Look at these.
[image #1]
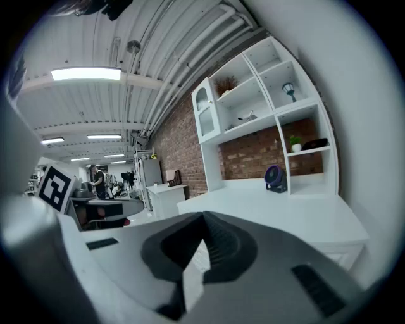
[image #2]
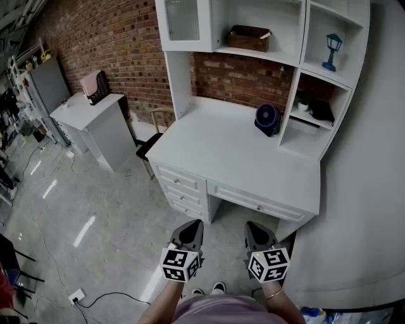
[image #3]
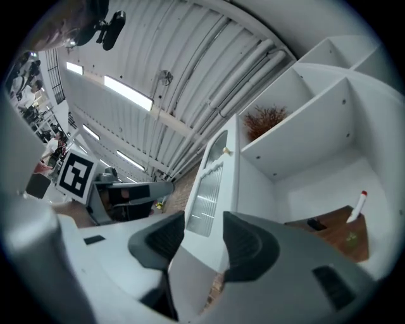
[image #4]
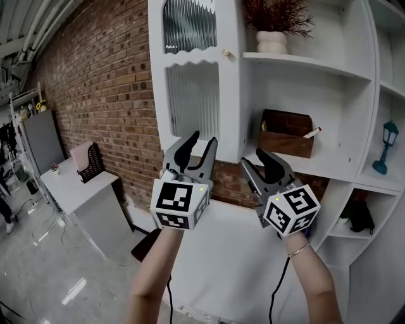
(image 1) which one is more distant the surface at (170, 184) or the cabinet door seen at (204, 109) The surface at (170, 184)
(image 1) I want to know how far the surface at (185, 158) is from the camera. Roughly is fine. 1.8 metres
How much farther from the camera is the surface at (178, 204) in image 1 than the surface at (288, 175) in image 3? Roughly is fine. 0.4 metres
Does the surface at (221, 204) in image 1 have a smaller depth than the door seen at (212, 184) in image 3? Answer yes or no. No
